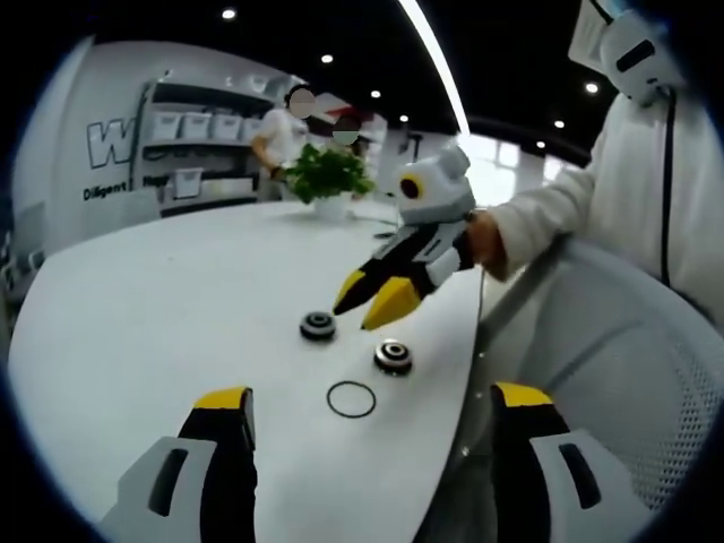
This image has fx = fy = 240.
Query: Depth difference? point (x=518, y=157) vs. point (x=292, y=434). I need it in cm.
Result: 375 centimetres
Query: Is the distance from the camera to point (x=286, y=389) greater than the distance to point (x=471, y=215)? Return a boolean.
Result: False
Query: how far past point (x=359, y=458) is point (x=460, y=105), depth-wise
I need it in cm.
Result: 283 centimetres
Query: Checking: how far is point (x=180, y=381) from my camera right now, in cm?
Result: 16 centimetres
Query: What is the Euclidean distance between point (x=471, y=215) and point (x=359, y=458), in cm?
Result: 25 centimetres
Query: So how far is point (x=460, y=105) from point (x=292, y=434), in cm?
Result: 436 centimetres
